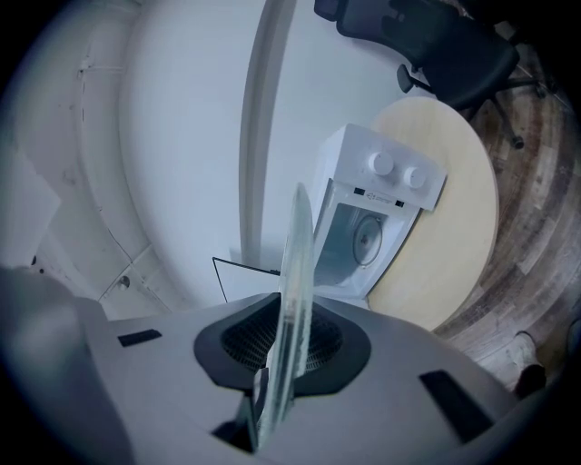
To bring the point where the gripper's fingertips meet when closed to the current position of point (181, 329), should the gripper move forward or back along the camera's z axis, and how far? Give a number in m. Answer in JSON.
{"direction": "back", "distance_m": 0.059}

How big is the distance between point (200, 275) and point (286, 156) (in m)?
1.87

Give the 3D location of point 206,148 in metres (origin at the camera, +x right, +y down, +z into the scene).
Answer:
(-0.576, -0.553, 0.775)

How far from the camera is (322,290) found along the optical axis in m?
0.40

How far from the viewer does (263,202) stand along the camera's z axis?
1114 millimetres

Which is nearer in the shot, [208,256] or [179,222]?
[179,222]

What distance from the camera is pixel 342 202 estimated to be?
0.870 ft

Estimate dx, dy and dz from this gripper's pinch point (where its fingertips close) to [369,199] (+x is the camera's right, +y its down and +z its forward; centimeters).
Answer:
(16.9, -11.4, 15.1)

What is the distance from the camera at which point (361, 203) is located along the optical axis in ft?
0.86

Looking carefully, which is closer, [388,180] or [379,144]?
[379,144]

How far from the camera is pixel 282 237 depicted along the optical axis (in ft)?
4.23

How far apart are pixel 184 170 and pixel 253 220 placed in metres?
0.72

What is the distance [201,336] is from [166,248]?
217.0 cm

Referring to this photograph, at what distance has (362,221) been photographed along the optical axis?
1.554 feet

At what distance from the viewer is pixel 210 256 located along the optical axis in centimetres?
140.0

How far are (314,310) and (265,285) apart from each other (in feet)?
4.38

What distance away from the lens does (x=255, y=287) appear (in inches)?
52.60

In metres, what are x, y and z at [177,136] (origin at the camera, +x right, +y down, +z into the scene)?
(-0.834, -0.682, 0.722)

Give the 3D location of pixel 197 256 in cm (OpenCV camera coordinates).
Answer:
(-110.8, 33.0, 143.4)

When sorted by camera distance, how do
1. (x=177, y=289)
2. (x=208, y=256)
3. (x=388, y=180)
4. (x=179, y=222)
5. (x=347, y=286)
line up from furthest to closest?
1. (x=177, y=289)
2. (x=208, y=256)
3. (x=179, y=222)
4. (x=347, y=286)
5. (x=388, y=180)

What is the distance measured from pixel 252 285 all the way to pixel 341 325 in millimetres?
1428

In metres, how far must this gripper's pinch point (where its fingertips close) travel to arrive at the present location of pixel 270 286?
1.30

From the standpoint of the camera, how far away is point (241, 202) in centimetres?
104.4

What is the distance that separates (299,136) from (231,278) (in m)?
1.40

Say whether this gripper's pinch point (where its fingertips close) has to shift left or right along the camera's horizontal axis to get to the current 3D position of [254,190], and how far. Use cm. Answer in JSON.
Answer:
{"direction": "left", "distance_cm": 28.0}

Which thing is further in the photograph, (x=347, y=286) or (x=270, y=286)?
(x=270, y=286)

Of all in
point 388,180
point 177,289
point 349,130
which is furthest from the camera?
point 177,289
